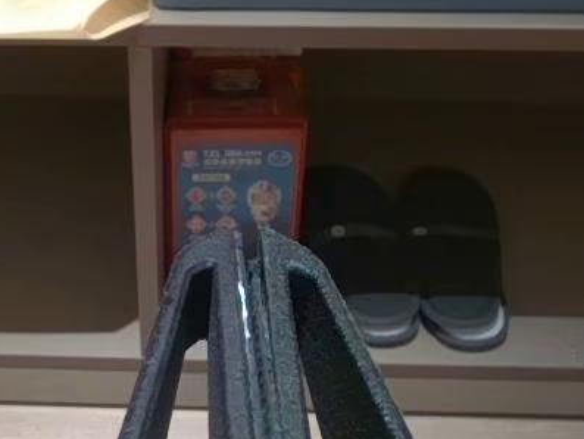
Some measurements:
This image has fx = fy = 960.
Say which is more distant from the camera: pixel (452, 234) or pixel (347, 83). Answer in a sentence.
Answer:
Between pixel (347, 83) and pixel (452, 234), the one that lies farther from the camera is pixel (347, 83).
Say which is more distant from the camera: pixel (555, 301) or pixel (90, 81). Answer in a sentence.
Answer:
Between pixel (90, 81) and pixel (555, 301), the one that lies farther from the camera is pixel (90, 81).
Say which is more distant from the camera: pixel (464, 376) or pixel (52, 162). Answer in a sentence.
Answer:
Between pixel (52, 162) and pixel (464, 376), the one that lies farther from the camera is pixel (52, 162).
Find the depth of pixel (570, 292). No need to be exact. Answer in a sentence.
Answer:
In camera coordinates, pixel (570, 292) has a depth of 42 in.
